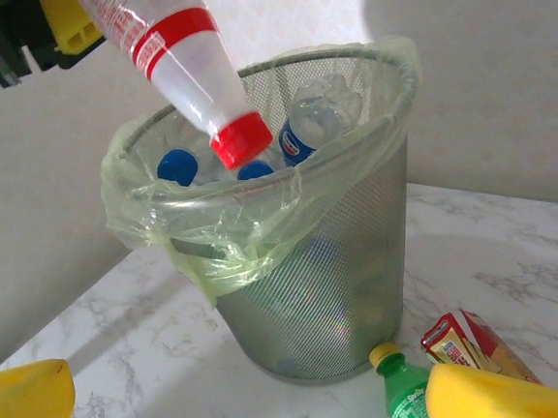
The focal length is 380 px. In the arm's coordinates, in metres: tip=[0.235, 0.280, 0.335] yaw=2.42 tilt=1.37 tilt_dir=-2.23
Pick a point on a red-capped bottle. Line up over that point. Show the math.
Red-capped bottle: pixel (192, 70)
Going straight down, the gripper lands: below the picture
Error right in the picture ≈ -0.018 m
Error up in the picture ≈ 0.147 m
Picture right, in the arm's axes = (cos(yaw), sin(yaw)) = (cos(2.42), sin(2.42)) = (-0.751, 0.661)
Picture up, in the arm's axes = (-sin(yaw), cos(yaw)) = (-0.661, -0.751)
Move = error right × picture right + error up × picture up = -0.018 × (-0.751, 0.661) + 0.147 × (-0.661, -0.751) = (-0.084, -0.122) m
Goal = tip + move = (0.235, 0.280) + (-0.084, -0.122) = (0.151, 0.158) m
Length of the move = √((-0.084)² + (-0.122)²) = 0.148 m
Lined up already (within 0.02 m)? 0.148 ≥ 0.02, so no
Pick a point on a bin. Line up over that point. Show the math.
Bin: pixel (325, 281)
Going straight down, the gripper lands: below the picture
Error right in the picture ≈ 0.020 m
Error up in the picture ≈ 0.173 m
Picture right, in the arm's axes = (cos(yaw), sin(yaw)) = (cos(2.42), sin(2.42)) = (-0.751, 0.661)
Picture up, in the arm's axes = (-sin(yaw), cos(yaw)) = (-0.661, -0.751)
Move = error right × picture right + error up × picture up = 0.020 × (-0.751, 0.661) + 0.173 × (-0.661, -0.751) = (-0.129, -0.117) m
Goal = tip + move = (0.235, 0.280) + (-0.129, -0.117) = (0.106, 0.163) m
Length of the move = √((-0.129)² + (-0.117)²) = 0.174 m
Lined up already (within 0.02 m)? 0.174 ≥ 0.02, so no
